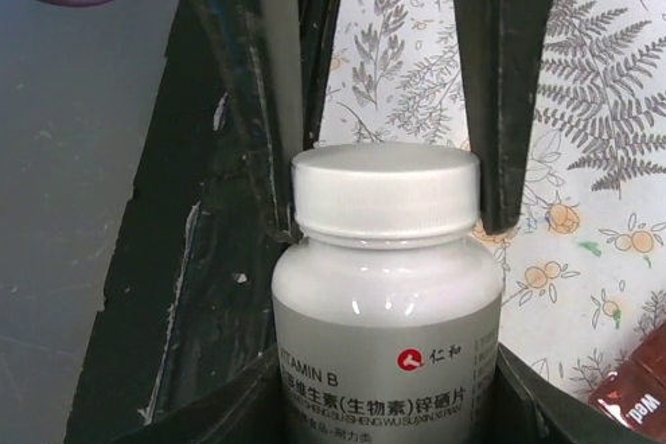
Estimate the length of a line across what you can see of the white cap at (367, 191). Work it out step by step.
True size ≈ 3.5 cm
Edge pixels: (293, 191), (479, 191)
Apparent size = 479 - 293 = 186 px
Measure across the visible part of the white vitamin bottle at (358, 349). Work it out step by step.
True size ≈ 4.5 cm
Edge pixels: (279, 349), (495, 349)
Apparent size = 495 - 279 = 216 px
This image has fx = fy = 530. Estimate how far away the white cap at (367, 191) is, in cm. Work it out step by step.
Distance = focal length * true size / apparent size = 530 * 3.5 / 186 = 10.0 cm
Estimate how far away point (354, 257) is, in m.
0.10
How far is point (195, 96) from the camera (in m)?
0.38
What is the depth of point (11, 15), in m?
0.46
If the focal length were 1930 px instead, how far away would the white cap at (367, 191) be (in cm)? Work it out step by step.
Distance = focal length * true size / apparent size = 1930 * 3.5 / 186 = 36.3 cm
